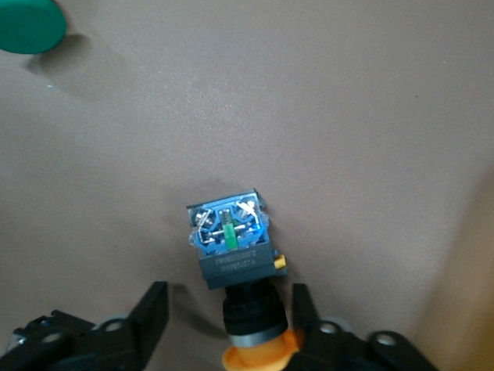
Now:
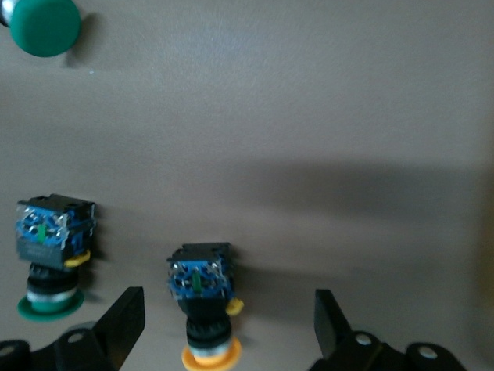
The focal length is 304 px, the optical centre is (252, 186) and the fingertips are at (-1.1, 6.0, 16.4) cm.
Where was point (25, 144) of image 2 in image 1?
out of view
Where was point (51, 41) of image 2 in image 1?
[18, 39]
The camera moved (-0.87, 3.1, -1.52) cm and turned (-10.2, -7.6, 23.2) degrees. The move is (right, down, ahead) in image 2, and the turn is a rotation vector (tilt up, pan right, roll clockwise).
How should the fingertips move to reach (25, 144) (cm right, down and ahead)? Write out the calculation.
In image 1: out of view, so can't triangulate
Estimated depth ≈ 20.4 cm
Right of the camera ≈ -15.4 cm
Down from the camera ≈ -2.9 cm
From the fingertips = (right, down, depth) - fingertips = (-15.4, -2.9, 20.4) - (-1.1, 6.0, 16.4) = (-14.3, -8.9, 4.0) cm
Between the fingers? no
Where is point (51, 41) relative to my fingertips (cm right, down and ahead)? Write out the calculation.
In image 1: (18, 39)
Lens distortion: small
Corrected for the turn = (18, 39) rotated by (10.2, 7.6, -23.2) degrees = (15, 85)
Disparity in y = 85 - 41 = 44 px
Pixels from centre = 85 - 186 = -101 px
Depth = (focal length × move down - pixels from centre × move ahead) / disparity = (304 × 3.1 - (-101) × (-1.52)) / 44 = (942.4 - 153.52) / 44 = 788.88 / 44 = 17.9 cm
Right of the camera ≈ -12.0 cm
Down from the camera ≈ -8.7 cm
From the fingertips = (right, down, depth) - fingertips = (-12.0, -8.7, 17.9) - (-1.1, 6.0, 16.4) = (-10.9, -14.7, 1.5) cm
Between the fingers? no
